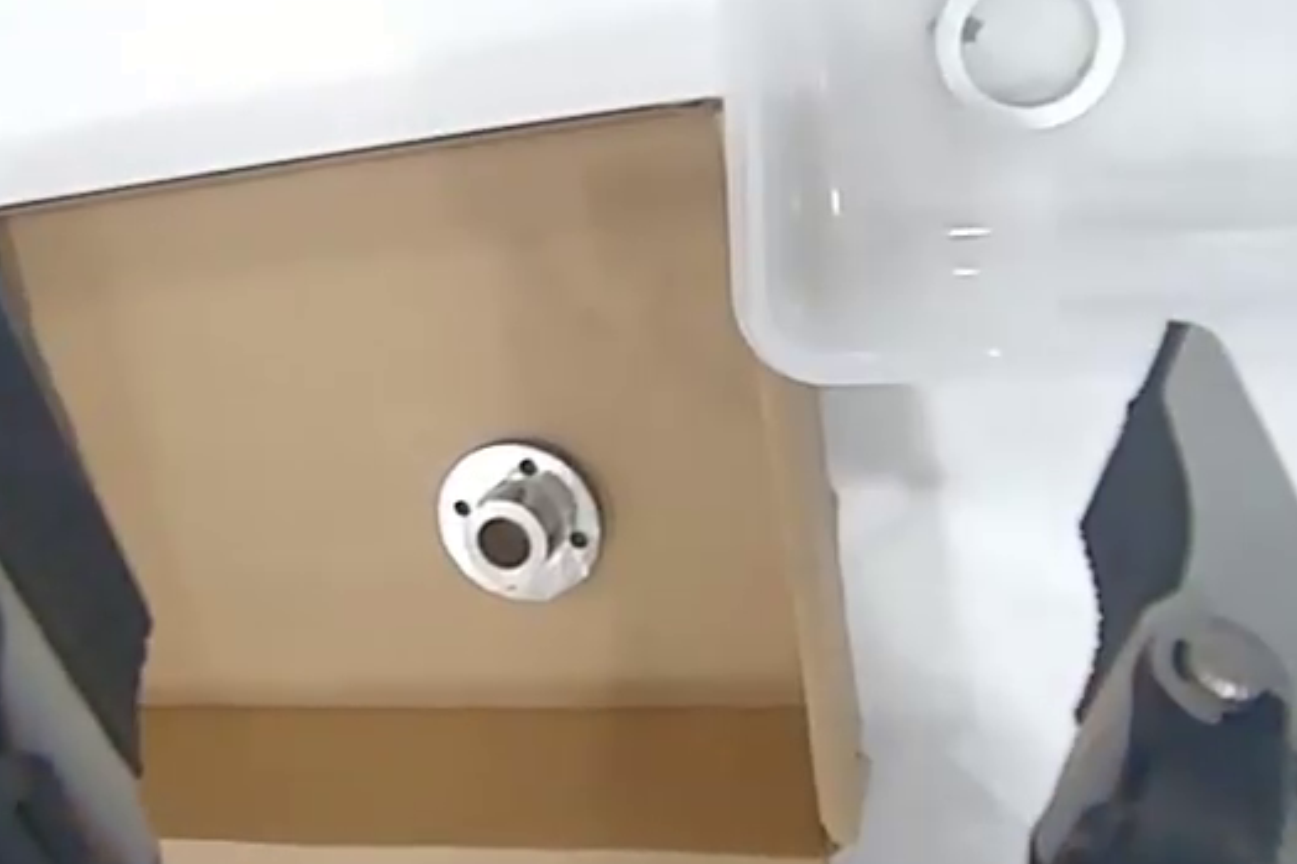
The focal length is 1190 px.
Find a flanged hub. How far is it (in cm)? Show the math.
Pixel: (516, 518)
Edges: (436, 521), (605, 521)
Span in the image = 605 - 436 = 169 px
Real span ~ 5.6 cm
Depth = focal length * real span / span in the image = 1190 * 5.6 / 169 = 39.4 cm
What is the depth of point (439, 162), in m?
0.384
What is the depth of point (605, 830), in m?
0.351
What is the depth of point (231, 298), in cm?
41.5
